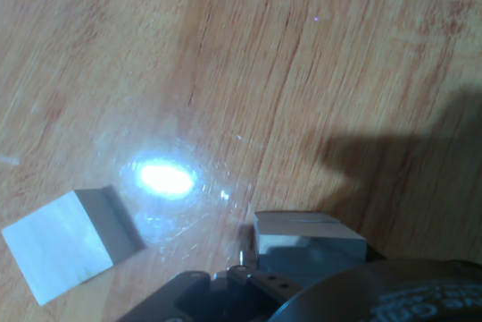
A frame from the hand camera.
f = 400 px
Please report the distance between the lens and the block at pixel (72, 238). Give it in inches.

I'd say 9.3 in.

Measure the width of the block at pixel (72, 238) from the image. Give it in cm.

Just about 4.9 cm.

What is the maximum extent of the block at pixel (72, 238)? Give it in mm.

Maybe 71 mm.

